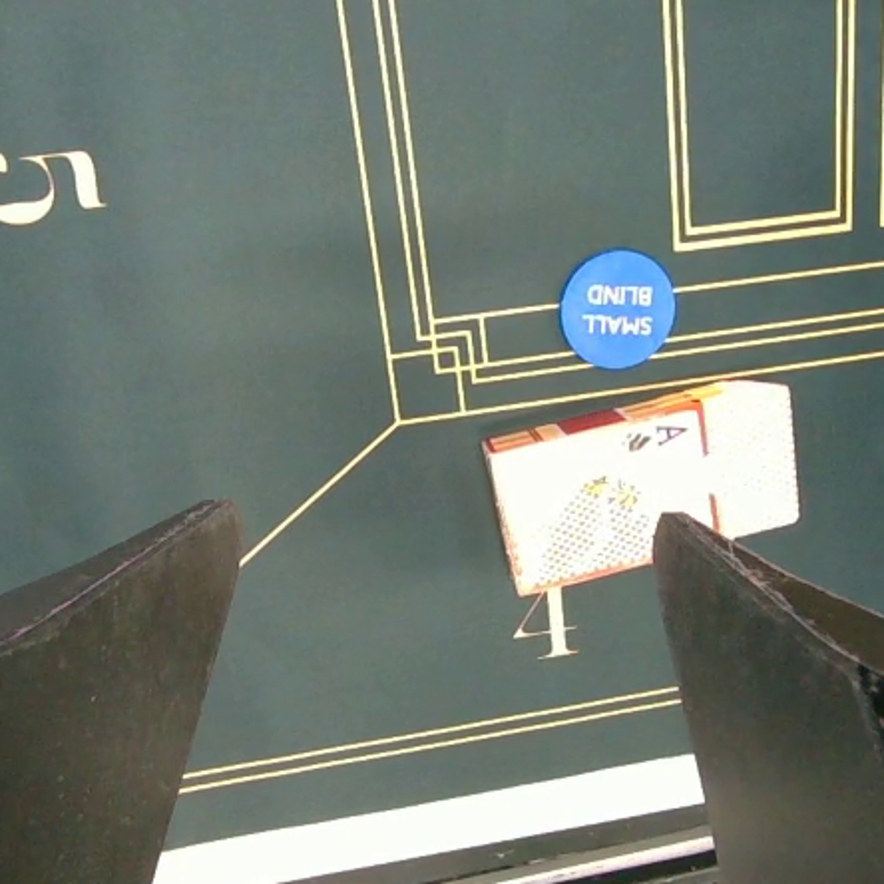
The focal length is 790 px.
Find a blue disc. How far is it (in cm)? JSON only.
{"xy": [618, 297], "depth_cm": 32.1}
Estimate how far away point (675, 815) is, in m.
0.40
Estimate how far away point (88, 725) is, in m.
0.09
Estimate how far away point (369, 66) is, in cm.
29.0
